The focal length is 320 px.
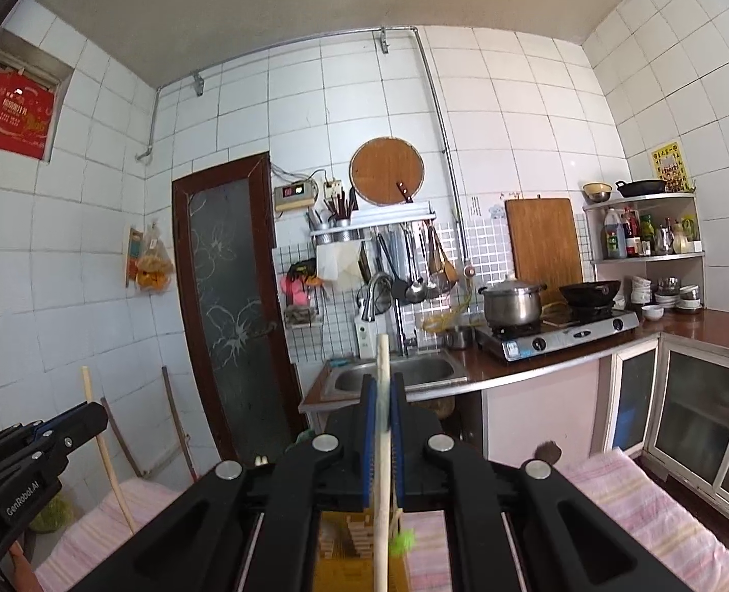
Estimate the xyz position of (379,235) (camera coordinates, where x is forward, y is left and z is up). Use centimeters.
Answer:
(147.3, -6.8, 28.9)

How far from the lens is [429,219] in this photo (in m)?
1.463

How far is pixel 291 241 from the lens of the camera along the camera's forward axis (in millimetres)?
1553

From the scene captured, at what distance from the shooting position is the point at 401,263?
1453 millimetres

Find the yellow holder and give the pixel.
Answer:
[361, 577]

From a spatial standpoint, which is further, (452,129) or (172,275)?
(172,275)

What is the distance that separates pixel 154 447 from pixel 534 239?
2.407 m

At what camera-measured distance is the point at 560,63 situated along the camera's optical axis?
1415mm

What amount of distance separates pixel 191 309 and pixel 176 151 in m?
0.991

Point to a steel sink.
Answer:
(394, 370)

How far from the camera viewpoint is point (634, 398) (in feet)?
3.120

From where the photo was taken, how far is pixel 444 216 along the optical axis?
4.954 feet

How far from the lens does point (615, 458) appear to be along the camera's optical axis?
37.2cm

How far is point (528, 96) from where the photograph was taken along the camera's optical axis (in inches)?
57.05

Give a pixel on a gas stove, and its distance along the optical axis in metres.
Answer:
(557, 333), 1.025 metres

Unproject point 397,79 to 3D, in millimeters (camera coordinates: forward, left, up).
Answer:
(1480, -171, 1237)

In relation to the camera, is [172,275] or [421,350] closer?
[421,350]

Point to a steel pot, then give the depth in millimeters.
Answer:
[513, 301], 1112 millimeters

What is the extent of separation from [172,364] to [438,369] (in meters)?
1.550

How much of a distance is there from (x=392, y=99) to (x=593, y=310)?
147.9 centimetres
